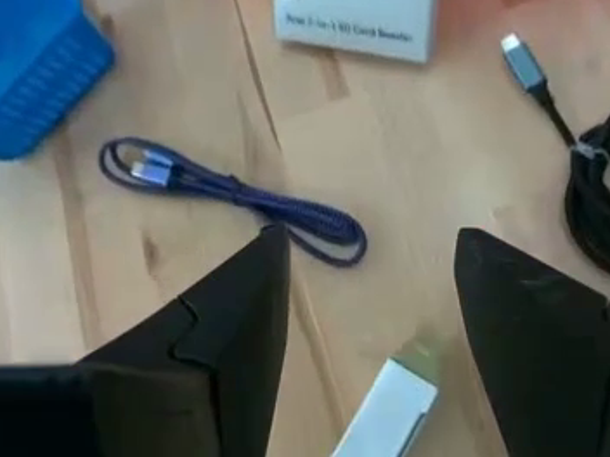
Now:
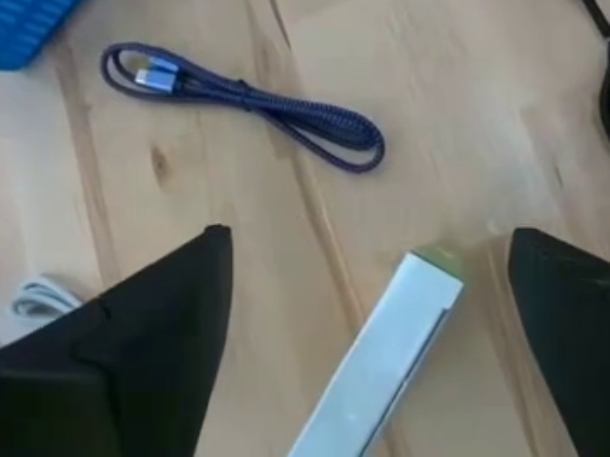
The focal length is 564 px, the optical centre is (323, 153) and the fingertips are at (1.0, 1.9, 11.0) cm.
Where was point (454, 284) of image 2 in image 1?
[430, 390]
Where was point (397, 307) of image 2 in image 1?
[379, 409]
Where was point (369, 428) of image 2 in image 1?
out of view
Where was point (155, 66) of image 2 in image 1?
[150, 160]
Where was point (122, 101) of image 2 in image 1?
[115, 191]
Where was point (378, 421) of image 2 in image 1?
out of view
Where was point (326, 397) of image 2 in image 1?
out of view
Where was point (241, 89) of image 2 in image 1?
[232, 184]
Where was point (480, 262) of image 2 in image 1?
[457, 357]
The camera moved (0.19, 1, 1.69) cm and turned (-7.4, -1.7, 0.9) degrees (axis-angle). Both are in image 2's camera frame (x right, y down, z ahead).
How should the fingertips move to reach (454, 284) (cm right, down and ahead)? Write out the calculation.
Match in image 1: (430, 390)
Lens distortion: small
Corrected for the turn = (430, 390) rotated by (7.4, 1.7, -0.9) degrees = (445, 308)
Disparity in y = 308 − 284 = 24 px
Pixels from centre = 308 − 153 = 155 px
Depth = (focal length × move down − pixels from centre × move ahead) / disparity = (564 × 1 − 155 × 1.69) / 24 = (564 − 261.95) / 24 = 302.05 / 24 = 12.6 cm
Right of the camera = (x − centre x) × depth / focal length = (454 − 323) × 12.6 / 564 = 2.9 cm
Down from the camera = (y − centre y) × depth / focal length = (284 − 153) × 12.6 / 564 = 2.9 cm
From the fingertips = (right, down, depth) − fingertips = (2.9, 2.9, 12.6) − (1.0, 1.9, 11.0) = (1.9, 1.0, 1.6) cm
Between the fingers? maybe
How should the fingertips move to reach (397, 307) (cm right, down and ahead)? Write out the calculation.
Match in image 1: (379, 409)
Lens distortion: small, but the shift is too small to rely on once the turn is undone
Depth by eye ≈ 13.1 cm
Right of the camera = (x − centre x) × depth / focal length = (397 − 323) × 13.1 / 564 = 1.7 cm
Down from the camera = (y − centre y) × depth / focal length = (307 − 153) × 13.1 / 564 = 3.6 cm
From the fingertips = (right, down, depth) − fingertips = (1.7, 3.6, 13.1) − (1.0, 1.9, 11.0) = (0.7, 1.7, 2.1) cm
Between the fingers? no
